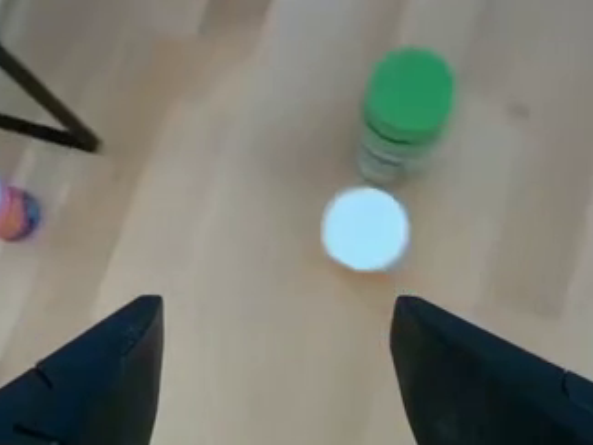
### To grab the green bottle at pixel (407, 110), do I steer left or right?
Right, no doubt.

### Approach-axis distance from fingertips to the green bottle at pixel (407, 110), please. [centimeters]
21 cm or so.

